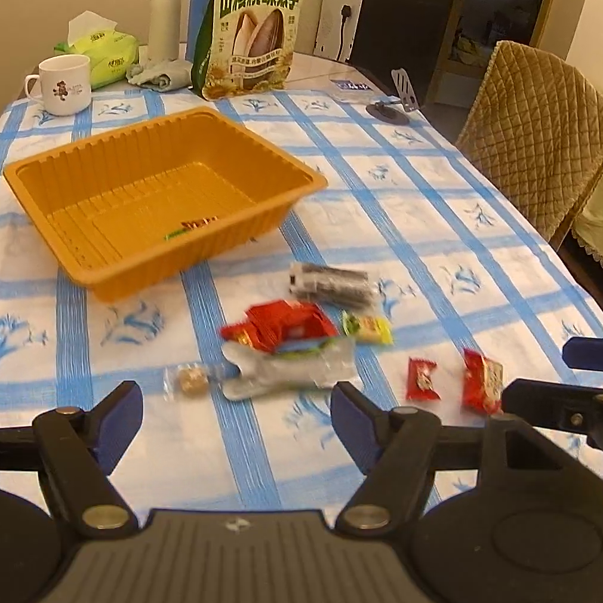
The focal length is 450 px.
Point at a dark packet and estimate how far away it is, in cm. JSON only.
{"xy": [332, 282], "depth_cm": 39.7}
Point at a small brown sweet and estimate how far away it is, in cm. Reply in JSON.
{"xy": [191, 381], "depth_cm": 32.6}
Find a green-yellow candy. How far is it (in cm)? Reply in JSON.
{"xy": [368, 327], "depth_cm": 37.6}
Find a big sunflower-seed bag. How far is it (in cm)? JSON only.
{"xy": [254, 31], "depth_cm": 65.7}
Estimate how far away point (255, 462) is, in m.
0.29
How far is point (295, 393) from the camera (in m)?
0.34
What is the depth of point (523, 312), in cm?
43.1
